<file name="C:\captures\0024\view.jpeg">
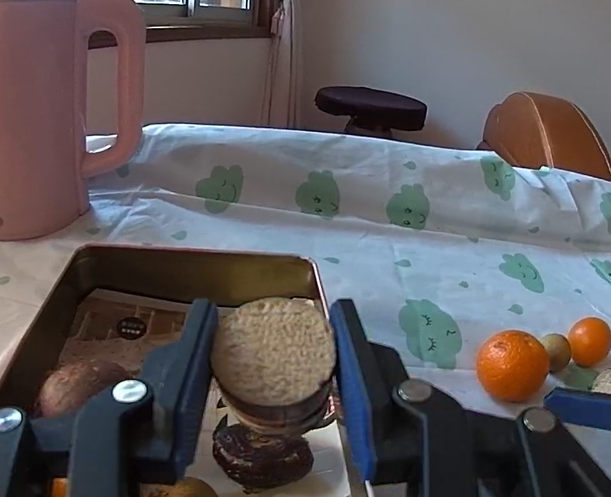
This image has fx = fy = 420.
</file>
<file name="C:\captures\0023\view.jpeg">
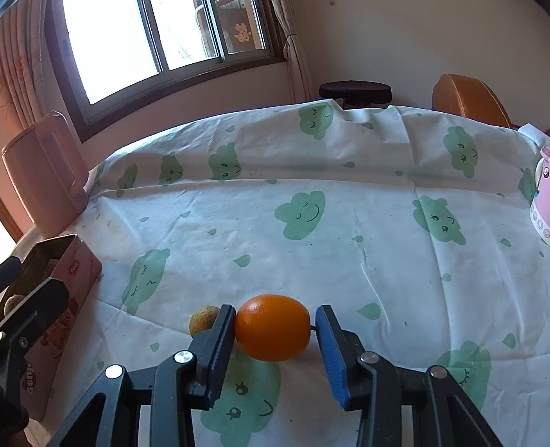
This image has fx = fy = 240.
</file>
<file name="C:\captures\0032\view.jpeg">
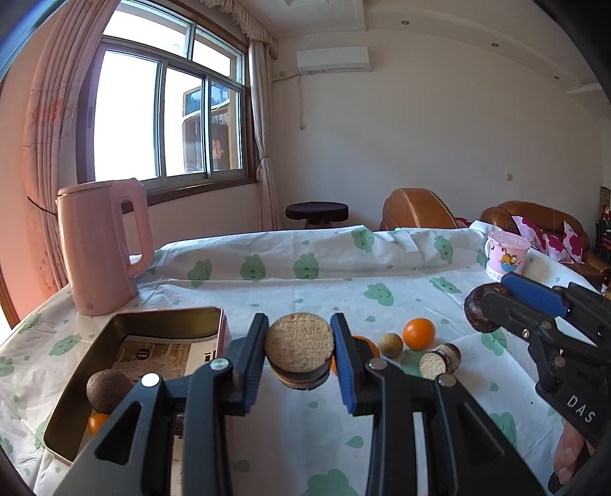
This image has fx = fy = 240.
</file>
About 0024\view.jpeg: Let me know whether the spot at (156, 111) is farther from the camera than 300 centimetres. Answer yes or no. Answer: no
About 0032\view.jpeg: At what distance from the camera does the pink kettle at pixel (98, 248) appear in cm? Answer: 27.0 centimetres
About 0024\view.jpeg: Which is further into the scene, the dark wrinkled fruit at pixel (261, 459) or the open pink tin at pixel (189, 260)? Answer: the open pink tin
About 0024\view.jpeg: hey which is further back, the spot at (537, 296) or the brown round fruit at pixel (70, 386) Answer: the spot at (537, 296)
